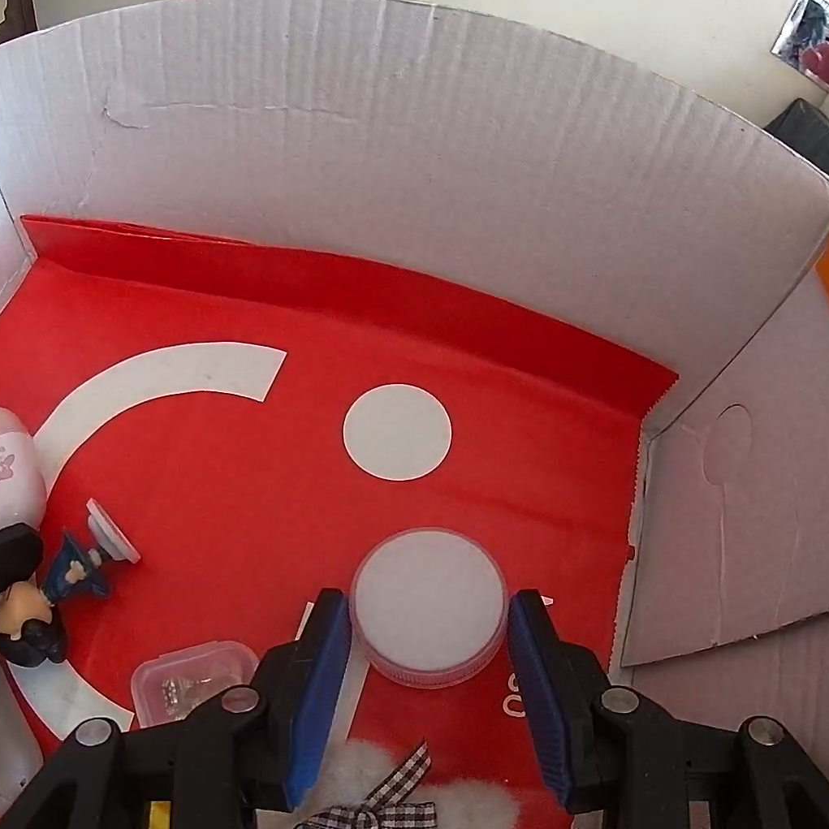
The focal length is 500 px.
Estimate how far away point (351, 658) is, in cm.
10.9
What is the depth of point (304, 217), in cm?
11.7
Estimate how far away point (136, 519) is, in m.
0.115
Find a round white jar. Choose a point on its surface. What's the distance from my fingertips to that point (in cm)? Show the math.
Where the fingertips would meet: at (430, 615), depth ≈ 12.9 cm
Round white jar: at (428, 605), depth ≈ 10.6 cm
Forward = object depth − fingertip depth = 10.6 − 12.9 = -2.3 cm
Right of the fingertips ≈ -0.1 cm
Down from the fingertips ≈ -0.9 cm
Distance = √(forward² + right² + down²) = √((-2.3)² + (-0.1)² + (-0.9)²) = 2.5 cm
